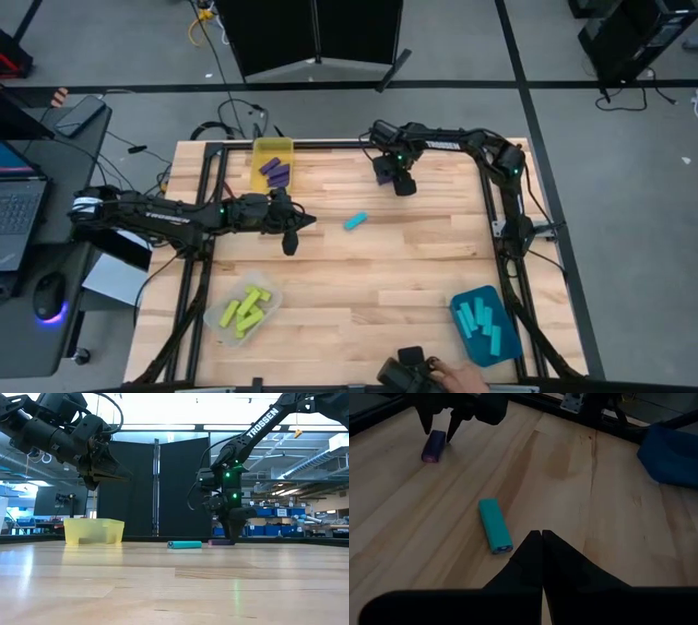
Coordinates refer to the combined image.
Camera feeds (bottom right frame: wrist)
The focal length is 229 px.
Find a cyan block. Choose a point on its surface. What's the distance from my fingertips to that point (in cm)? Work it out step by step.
Where the fingertips would meet: pixel (542, 540), depth ≈ 11.0 cm
Cyan block: pixel (495, 526), depth ≈ 27.4 cm
Ahead = object depth - fingertip depth = 27.4 - 11.0 = 16.4 cm
Right of the fingertips ≈ -4.1 cm
Down from the fingertips ≈ 1.3 cm
Straight-line distance = √(ahead² + right² + down²) = √(16.4² + (-4.1)² + 1.3²) = 17.0 cm
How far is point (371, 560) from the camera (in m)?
0.226
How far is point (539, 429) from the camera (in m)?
0.515
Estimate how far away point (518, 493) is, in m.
0.344
